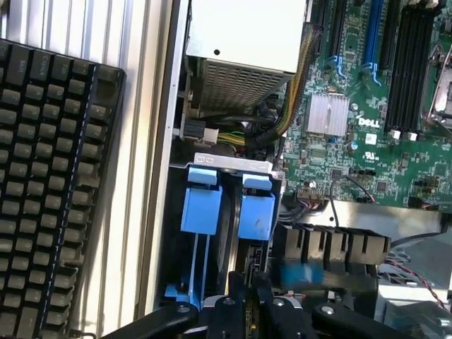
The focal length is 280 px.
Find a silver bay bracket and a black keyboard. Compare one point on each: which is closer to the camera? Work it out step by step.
Silver bay bracket: pixel (230, 164), depth ≈ 16.5 cm
Black keyboard: pixel (49, 191), depth ≈ 27.7 cm
Compare the depths: 16.5 < 27.7
Answer: silver bay bracket
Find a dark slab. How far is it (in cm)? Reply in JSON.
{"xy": [227, 225], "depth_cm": 19.0}
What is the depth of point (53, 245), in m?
0.278
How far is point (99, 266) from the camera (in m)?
0.315
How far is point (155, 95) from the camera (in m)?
0.309
